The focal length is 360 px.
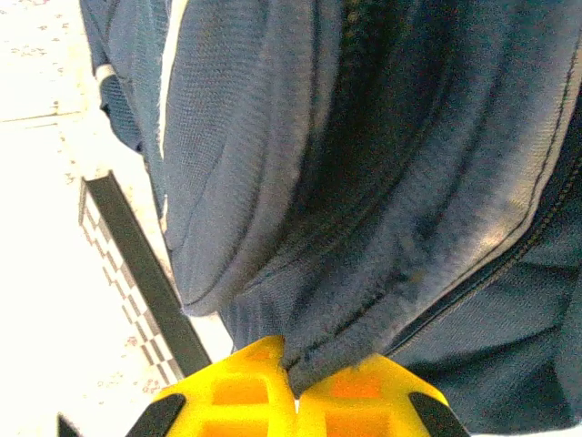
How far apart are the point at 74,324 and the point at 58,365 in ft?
0.239

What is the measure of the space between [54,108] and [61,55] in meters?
0.178

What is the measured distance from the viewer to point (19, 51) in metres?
0.538

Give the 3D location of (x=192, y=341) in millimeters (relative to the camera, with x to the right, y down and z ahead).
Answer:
(-144, 178, 511)

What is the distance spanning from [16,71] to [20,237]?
291 mm

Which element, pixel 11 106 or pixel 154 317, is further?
pixel 11 106

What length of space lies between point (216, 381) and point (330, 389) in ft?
0.072

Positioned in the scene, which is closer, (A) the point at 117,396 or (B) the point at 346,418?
(B) the point at 346,418

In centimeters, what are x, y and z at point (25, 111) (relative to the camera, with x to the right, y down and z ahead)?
(-52.2, -21.0, 68.6)

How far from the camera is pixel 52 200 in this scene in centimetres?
69.8

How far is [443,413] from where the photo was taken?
0.057m

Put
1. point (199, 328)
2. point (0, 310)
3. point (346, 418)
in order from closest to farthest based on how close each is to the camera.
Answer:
1. point (346, 418)
2. point (199, 328)
3. point (0, 310)

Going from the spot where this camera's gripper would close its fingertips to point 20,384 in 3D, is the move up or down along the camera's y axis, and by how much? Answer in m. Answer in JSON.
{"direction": "down", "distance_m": 0.248}

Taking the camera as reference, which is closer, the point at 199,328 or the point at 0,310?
the point at 199,328

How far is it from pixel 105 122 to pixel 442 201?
541 mm

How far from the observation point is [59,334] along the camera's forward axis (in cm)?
65.1

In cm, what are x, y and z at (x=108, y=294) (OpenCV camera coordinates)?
(-37.2, 15.3, 71.5)

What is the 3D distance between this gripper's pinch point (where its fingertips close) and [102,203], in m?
0.522

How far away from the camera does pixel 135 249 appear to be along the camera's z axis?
52.3 centimetres

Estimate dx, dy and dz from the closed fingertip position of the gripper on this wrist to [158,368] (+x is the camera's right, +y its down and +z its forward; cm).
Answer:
(-22.4, 21.3, 49.4)

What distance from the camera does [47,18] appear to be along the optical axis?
1.643 feet

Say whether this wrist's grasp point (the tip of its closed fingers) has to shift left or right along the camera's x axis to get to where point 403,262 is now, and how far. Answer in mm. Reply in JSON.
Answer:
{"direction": "right", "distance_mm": 18}

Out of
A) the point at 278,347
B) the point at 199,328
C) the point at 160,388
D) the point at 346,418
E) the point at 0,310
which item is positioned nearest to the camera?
the point at 346,418

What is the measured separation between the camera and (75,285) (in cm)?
68.5

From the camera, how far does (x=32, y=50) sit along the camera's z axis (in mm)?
546

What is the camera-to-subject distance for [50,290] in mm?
660

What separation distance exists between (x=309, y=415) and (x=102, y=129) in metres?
0.565
